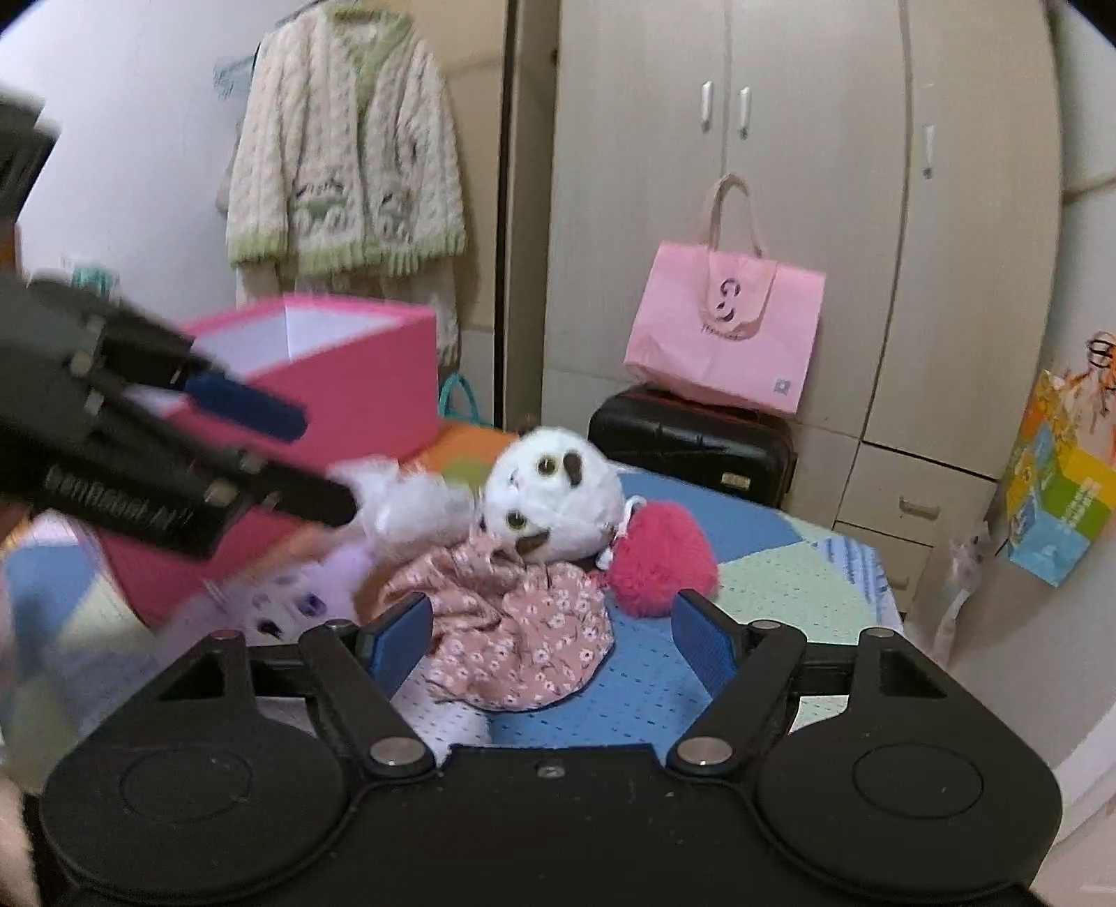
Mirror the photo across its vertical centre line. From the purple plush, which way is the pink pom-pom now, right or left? Left.
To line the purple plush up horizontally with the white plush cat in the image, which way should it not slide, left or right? Left.
